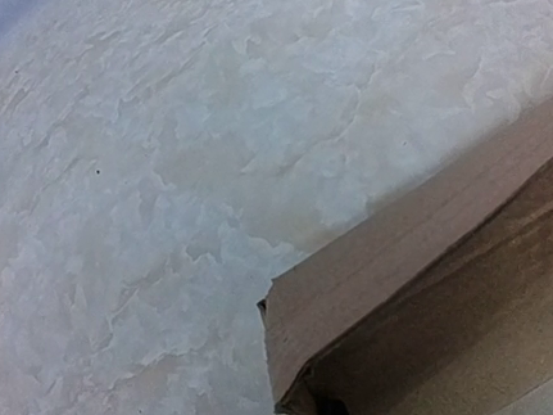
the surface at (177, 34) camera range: 33.6 centimetres
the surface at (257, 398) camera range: 19.8 centimetres
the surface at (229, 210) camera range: 24.6 centimetres
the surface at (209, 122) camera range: 27.9 centimetres
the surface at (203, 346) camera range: 21.9 centimetres
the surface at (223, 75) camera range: 29.2 centimetres
